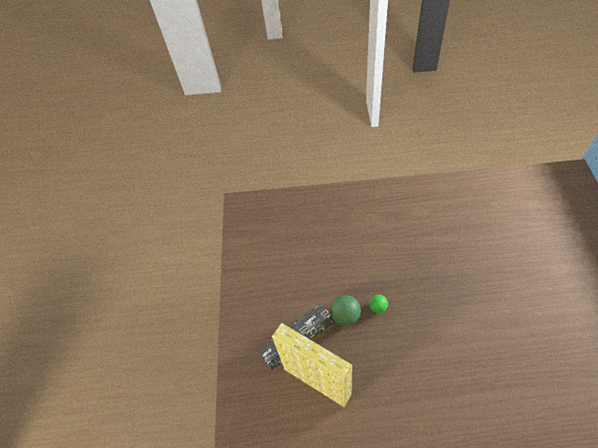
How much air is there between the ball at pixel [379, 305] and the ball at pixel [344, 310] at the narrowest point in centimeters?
2.8
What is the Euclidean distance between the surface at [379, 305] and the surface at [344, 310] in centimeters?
9.2
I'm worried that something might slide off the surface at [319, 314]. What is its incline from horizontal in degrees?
0
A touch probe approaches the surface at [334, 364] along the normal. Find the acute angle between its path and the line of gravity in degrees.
0
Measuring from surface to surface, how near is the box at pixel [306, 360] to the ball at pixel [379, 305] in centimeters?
19.1
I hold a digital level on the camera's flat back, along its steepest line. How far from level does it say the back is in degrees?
34
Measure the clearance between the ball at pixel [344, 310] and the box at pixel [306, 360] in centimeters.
11.7
